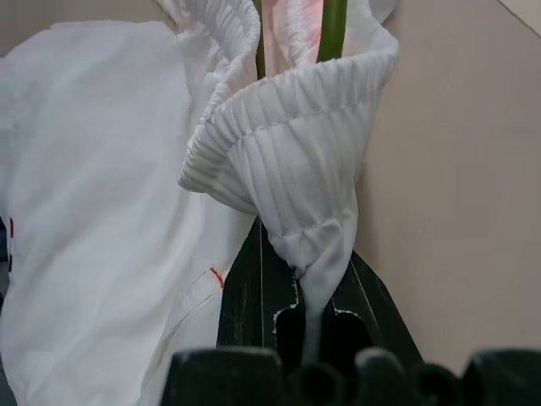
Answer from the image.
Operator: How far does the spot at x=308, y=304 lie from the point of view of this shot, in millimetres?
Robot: Approx. 61 millimetres.
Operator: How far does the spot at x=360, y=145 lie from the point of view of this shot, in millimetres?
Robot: Approx. 64 millimetres.
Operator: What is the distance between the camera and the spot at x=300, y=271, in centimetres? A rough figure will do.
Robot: Approx. 6 centimetres.
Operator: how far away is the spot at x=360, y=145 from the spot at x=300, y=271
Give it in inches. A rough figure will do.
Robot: Approx. 1 inch.
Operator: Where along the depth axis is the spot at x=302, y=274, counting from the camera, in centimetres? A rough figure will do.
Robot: Approx. 6 centimetres.
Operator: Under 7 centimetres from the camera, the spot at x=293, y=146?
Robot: Yes.
